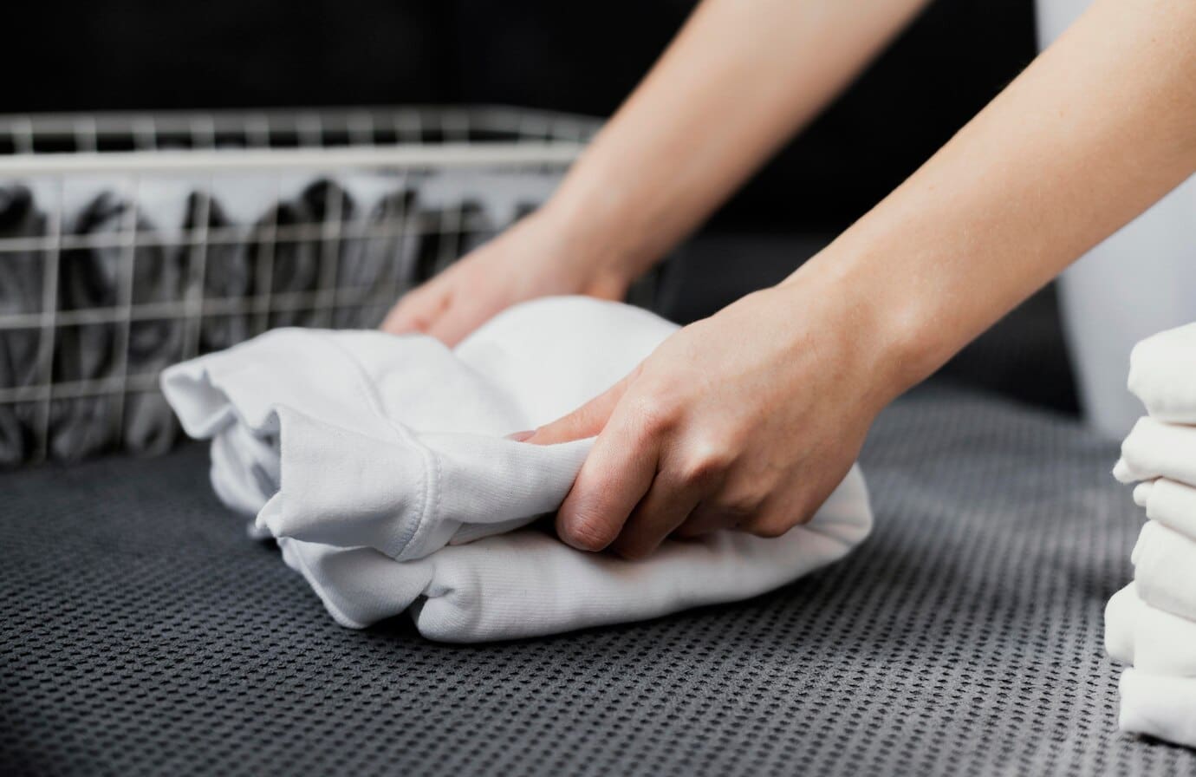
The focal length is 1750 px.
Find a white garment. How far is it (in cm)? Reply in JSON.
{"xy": [455, 475], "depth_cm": 61.5}
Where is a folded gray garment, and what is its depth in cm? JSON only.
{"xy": [101, 338], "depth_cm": 83.6}
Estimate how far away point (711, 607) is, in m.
0.70
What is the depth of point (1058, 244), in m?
0.66
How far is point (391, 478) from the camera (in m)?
0.61
